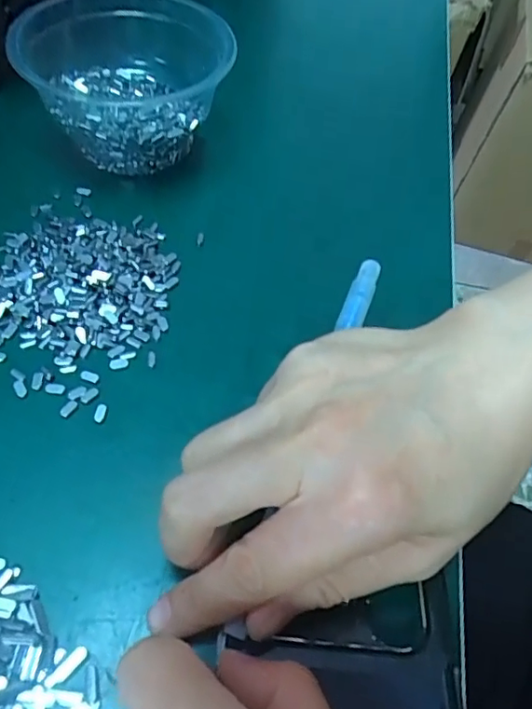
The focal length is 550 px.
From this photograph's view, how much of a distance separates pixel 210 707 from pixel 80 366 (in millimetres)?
154

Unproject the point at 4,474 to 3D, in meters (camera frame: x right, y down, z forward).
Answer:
(-0.100, 0.046, 0.205)

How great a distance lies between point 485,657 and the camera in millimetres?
329

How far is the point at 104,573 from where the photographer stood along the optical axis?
189mm

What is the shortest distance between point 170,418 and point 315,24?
56.8 cm

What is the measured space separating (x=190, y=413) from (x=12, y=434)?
7.2cm

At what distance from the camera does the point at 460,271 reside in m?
1.365

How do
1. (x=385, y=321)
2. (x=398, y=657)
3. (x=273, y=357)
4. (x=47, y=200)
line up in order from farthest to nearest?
(x=385, y=321)
(x=47, y=200)
(x=273, y=357)
(x=398, y=657)

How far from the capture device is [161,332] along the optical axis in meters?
0.251

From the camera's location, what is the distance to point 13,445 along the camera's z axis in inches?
8.36

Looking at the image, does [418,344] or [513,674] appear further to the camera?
[513,674]

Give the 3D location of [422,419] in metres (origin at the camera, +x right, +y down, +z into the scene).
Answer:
(0.046, 0.019, 0.163)

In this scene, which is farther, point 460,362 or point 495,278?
point 495,278

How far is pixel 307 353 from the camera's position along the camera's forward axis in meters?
0.185

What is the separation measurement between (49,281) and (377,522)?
183mm

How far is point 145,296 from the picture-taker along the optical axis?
259mm

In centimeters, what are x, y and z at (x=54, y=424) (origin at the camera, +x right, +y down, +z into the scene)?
(-8.6, 2.8, 21.9)

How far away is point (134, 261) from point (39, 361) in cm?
6.7

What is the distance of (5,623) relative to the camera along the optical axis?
0.563ft

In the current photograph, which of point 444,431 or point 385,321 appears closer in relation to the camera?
point 444,431

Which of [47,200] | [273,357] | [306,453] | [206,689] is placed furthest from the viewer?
[47,200]

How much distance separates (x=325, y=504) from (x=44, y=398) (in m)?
0.133

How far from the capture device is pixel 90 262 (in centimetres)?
25.6
